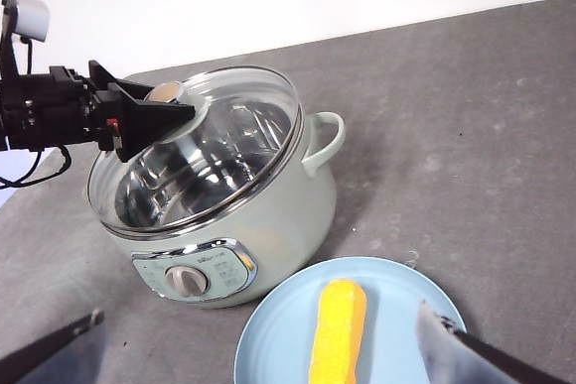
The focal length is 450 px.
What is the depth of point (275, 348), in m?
0.424
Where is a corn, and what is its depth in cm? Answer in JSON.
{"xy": [338, 353], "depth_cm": 36.3}
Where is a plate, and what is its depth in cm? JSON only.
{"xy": [268, 382], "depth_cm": 40.5}
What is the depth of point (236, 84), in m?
0.513
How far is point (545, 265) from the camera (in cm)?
38.5
